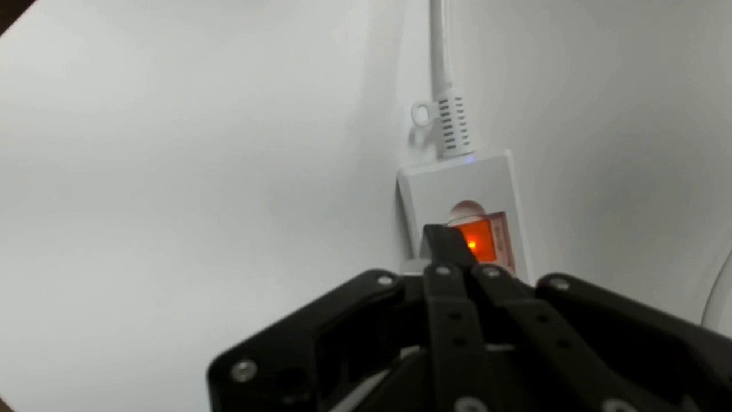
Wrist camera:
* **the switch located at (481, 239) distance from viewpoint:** 183 mm
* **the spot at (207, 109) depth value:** 217 mm
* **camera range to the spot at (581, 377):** 76 mm
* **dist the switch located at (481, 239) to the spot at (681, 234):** 118 mm
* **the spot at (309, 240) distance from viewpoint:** 224 mm
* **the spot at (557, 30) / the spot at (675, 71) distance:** 62 mm
